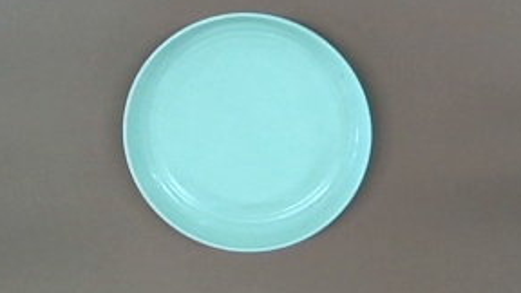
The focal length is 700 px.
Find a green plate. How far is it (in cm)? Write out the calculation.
Position in the image: (246, 132)
Edges: (123, 132), (371, 132)
Apparent size = 371 - 123 = 248 px
True size ≈ 19.9 cm
Depth = focal length · true size / apparent size = 700 · 19.9 / 248 = 56.2 cm
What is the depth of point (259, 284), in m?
0.613
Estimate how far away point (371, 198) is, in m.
0.595
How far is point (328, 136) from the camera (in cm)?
57.6
